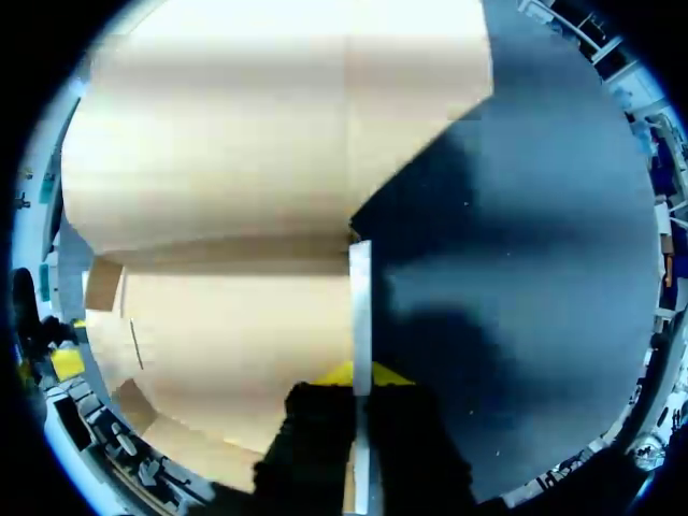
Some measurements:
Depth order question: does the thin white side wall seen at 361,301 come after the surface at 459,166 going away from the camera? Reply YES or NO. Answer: NO
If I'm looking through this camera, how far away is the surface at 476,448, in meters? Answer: about 0.112 meters
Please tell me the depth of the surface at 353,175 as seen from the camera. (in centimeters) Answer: about 10.6 centimeters
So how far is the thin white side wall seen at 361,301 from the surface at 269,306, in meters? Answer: about 0.058 meters
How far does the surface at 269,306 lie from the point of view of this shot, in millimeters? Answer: about 110 millimeters
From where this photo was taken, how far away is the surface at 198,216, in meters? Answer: about 0.109 meters
